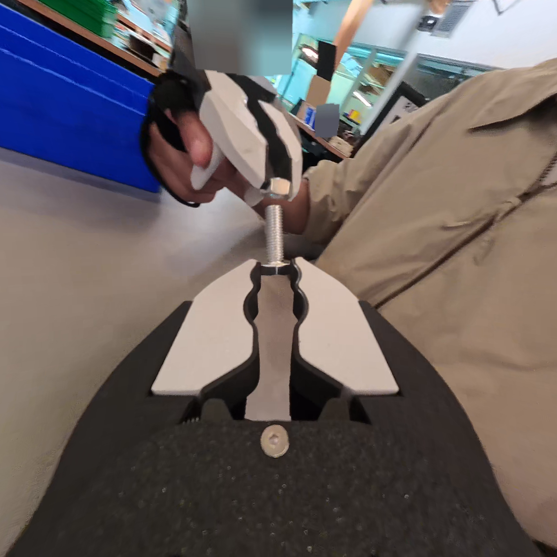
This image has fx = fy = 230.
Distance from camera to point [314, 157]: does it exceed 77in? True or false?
true
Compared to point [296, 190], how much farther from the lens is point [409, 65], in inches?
roughly 132.9in
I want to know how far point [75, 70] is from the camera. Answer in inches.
roughly 14.7in
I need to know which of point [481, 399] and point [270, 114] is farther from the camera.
point [481, 399]
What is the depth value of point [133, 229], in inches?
roughly 11.1in
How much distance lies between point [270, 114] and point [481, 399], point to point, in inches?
roughly 12.1in
